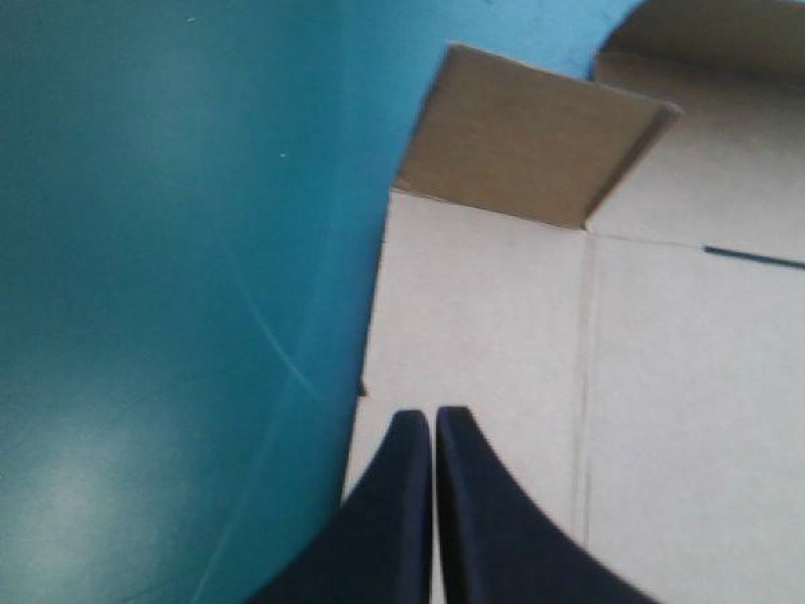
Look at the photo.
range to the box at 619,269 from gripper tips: 9 inches.
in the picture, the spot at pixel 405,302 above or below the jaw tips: Above.
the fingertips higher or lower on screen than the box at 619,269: Lower.
